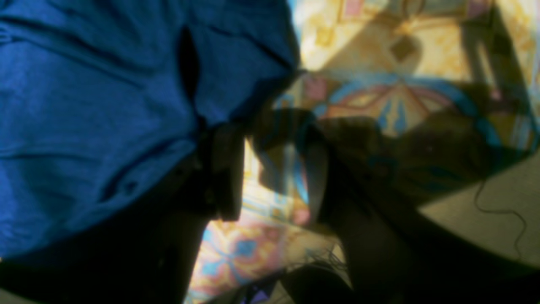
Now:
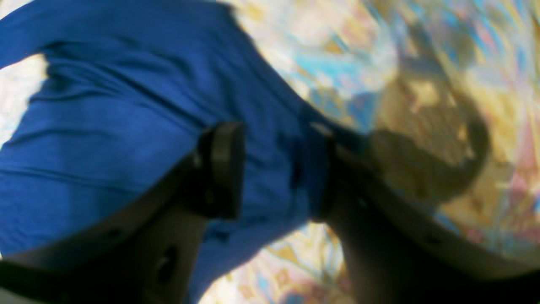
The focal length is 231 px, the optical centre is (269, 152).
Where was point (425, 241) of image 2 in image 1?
on the gripper
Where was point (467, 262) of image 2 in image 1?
on the gripper
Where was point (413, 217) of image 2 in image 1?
on the gripper
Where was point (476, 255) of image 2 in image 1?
on the gripper
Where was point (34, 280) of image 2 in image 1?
on the gripper
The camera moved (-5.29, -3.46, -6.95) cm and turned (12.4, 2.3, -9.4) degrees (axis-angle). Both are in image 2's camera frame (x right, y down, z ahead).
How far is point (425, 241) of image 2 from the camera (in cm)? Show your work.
Match in image 1: it moves with the camera, so can't triangulate
Depth by eye ≈ 5.3 cm
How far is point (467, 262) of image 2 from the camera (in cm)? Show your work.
Match in image 1: it moves with the camera, so can't triangulate
Depth by eye ≈ 4.6 cm
